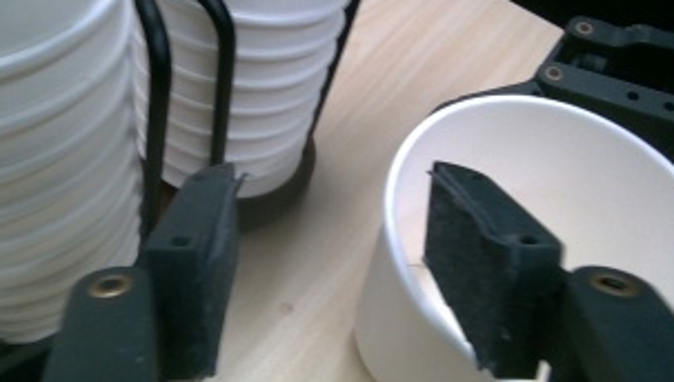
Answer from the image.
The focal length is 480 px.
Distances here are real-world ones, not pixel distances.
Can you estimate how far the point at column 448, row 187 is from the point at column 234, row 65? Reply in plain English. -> Somewhere around 9.5 cm.
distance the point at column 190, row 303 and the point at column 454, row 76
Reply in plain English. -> I'd say 32.9 cm.
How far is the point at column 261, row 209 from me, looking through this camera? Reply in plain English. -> 23.6 cm from the camera.
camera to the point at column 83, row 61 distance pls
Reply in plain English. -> Maybe 9.8 cm.
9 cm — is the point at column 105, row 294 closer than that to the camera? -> yes
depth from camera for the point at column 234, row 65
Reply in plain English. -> The point at column 234, row 65 sits about 15.8 cm away.
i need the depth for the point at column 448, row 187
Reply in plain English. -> It's roughly 9.3 cm from the lens.
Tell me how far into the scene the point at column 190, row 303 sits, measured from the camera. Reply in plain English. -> Close to 7.3 cm.
